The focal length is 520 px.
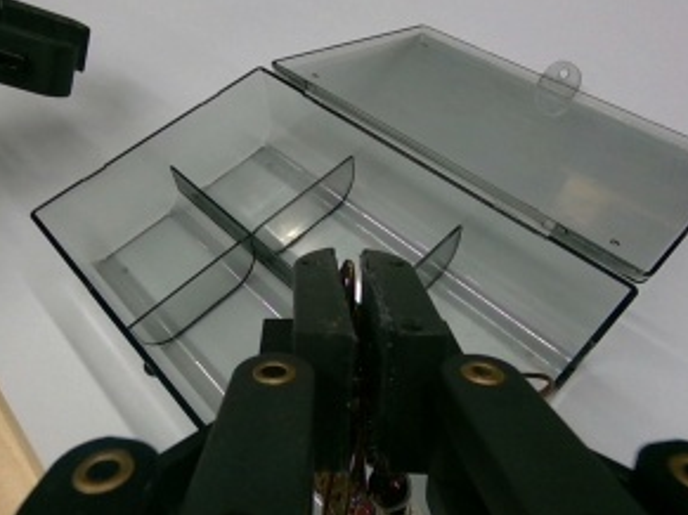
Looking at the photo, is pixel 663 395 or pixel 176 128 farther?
pixel 176 128

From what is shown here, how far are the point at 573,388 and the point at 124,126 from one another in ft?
0.87

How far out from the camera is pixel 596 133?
0.26m

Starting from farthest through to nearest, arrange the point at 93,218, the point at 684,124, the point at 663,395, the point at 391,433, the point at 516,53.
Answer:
the point at 516,53 → the point at 684,124 → the point at 93,218 → the point at 663,395 → the point at 391,433

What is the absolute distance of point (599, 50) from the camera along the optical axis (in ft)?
0.99

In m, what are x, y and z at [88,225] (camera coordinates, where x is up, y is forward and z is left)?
(0.014, 0.217, 0.112)

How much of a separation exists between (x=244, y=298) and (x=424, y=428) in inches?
5.90

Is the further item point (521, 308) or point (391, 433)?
point (521, 308)

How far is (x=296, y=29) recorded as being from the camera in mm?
337

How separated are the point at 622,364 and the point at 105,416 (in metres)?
0.20

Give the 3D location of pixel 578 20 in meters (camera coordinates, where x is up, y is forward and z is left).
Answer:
(0.143, 0.320, -0.140)

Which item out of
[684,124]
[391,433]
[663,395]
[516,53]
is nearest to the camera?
[391,433]

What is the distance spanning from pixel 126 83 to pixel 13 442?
0.716ft

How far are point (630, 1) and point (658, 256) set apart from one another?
0.23 m

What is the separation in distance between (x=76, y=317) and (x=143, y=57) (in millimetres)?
196

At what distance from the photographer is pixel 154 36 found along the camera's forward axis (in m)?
0.34

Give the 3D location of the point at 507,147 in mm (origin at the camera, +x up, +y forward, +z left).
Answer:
(55, 262, -80)

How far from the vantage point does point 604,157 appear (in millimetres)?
254

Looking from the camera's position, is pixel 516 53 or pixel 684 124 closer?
pixel 684 124

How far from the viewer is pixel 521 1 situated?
1.100ft

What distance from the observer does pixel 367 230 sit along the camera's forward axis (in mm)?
236

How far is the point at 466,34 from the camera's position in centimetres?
31.9

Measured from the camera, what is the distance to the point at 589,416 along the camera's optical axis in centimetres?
18.5
